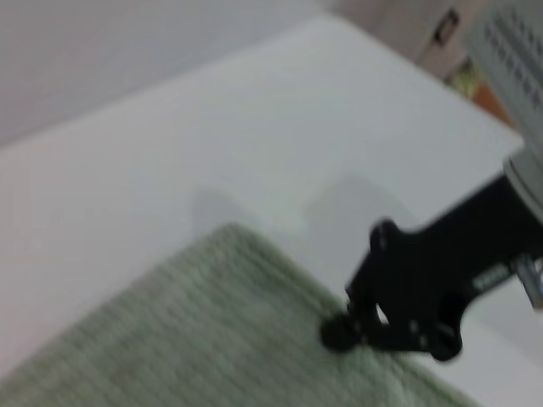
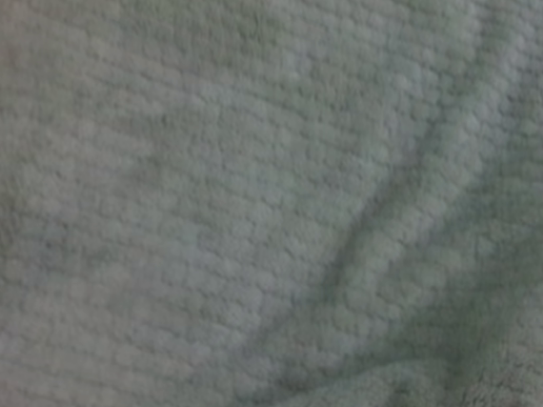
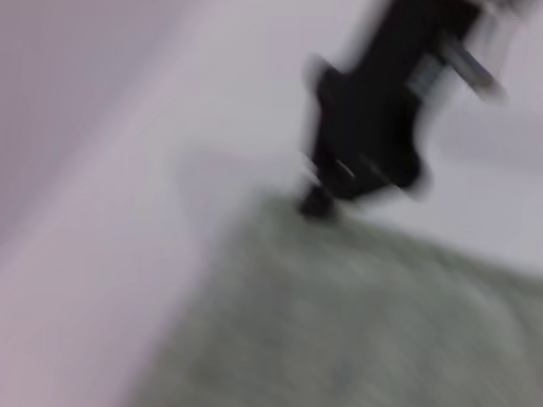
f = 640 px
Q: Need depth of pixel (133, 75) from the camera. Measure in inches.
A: Approx. 21.1 inches.
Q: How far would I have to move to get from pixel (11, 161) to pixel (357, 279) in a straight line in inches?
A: Approx. 9.6 inches.
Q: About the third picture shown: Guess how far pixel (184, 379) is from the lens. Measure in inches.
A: Approx. 14.4 inches.
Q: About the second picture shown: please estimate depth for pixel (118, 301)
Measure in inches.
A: Approx. 9.5 inches.
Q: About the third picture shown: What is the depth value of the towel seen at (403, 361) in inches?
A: Approx. 14.4 inches.
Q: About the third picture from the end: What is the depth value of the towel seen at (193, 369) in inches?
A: Approx. 13.3 inches.
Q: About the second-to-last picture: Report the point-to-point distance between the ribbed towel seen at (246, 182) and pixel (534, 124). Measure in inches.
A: Approx. 5.5 inches.
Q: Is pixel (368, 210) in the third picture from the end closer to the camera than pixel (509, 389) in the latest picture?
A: Nope.
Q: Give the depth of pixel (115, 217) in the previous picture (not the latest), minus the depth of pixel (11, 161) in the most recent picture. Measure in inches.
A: -7.3 inches.
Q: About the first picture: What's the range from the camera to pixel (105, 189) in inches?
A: Approx. 16.1 inches.
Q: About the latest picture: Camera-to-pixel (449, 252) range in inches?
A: Approx. 16.7 inches.
